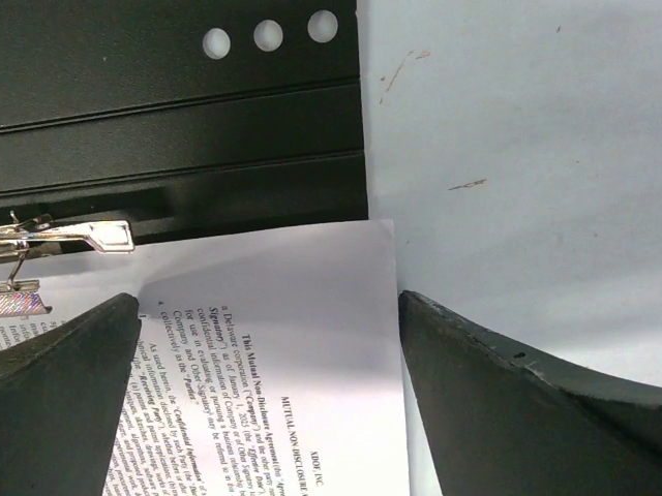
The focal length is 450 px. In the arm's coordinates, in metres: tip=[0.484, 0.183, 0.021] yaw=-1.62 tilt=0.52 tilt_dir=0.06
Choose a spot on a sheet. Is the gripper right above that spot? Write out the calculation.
Sheet: at (281, 341)
Spot straight below the gripper: (267, 299)
Offset right in the image ≈ 0.005 m
Offset up in the image ≈ -0.017 m
Image right, in the arm's axes = (cos(yaw), sin(yaw)) = (cos(-1.62), sin(-1.62)) = (-0.049, -0.999)
Image up, in the arm's axes = (-sin(yaw), cos(yaw)) = (0.999, -0.049)
Move = offset right · image right + offset up · image up = 0.005 · (-0.049, -0.999) + (-0.017) · (0.999, -0.049) = (-0.017, -0.004) m
New position = tip + move = (0.484, 0.183) + (-0.017, -0.004) = (0.467, 0.179) m
Length of the move = √((-0.017)² + (-0.004)²) = 0.017 m
Lined up (within 0.02 m)? 0.017 < 0.02, so yes
